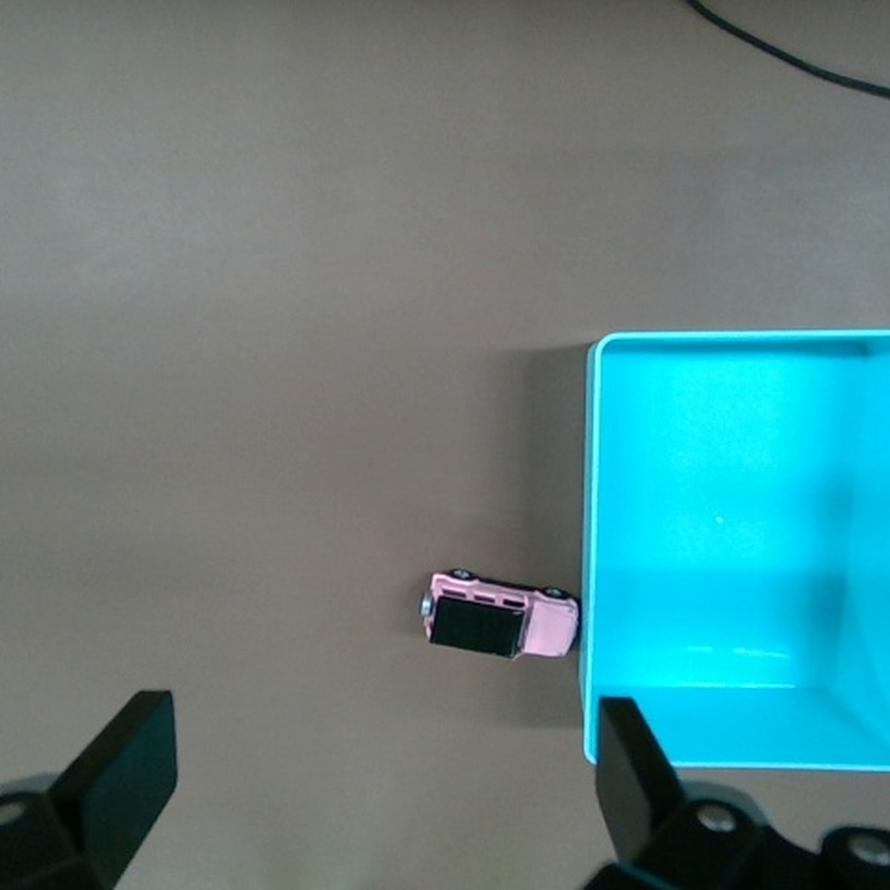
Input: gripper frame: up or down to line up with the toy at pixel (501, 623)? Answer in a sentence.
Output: In the end effector's frame, the vertical direction toward the toy at pixel (501, 623) is down.
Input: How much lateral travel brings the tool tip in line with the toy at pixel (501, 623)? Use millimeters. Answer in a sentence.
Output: Measured left/right from the fingertips, the toy at pixel (501, 623) sits 60 mm to the right.
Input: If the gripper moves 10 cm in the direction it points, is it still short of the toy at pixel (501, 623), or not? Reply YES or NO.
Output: YES
